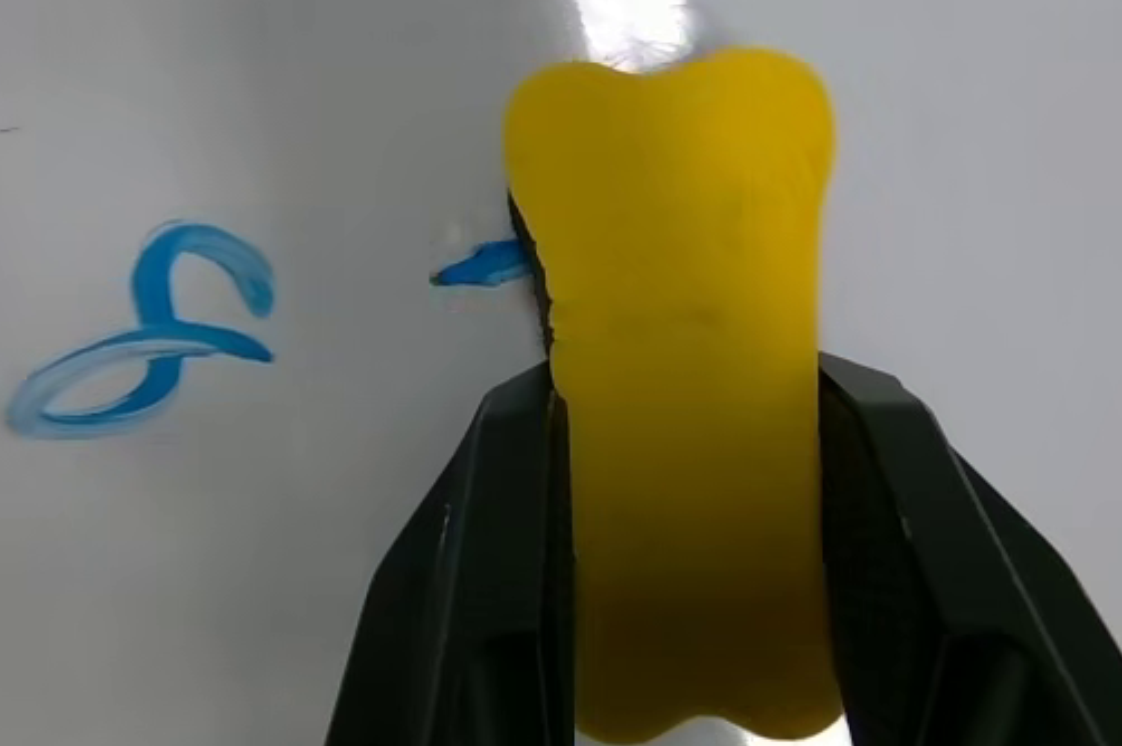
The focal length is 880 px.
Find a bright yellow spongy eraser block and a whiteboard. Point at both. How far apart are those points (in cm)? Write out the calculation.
Bright yellow spongy eraser block: at (669, 188), depth ≈ 8.6 cm
Whiteboard: at (242, 5), depth ≈ 10.4 cm
Offset across the image ≈ 5.5 cm
Depth offset = 10.4 − 8.6 = 1.8 cm
Straight-line distance = √(offset across the image² + depth offset²) = √(5.5² + 1.8²) = 5.8 cm
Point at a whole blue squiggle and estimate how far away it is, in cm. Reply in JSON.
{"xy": [164, 340], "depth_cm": 10.5}
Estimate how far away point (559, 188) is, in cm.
8.7
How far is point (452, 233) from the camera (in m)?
0.107
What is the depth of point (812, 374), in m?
0.084
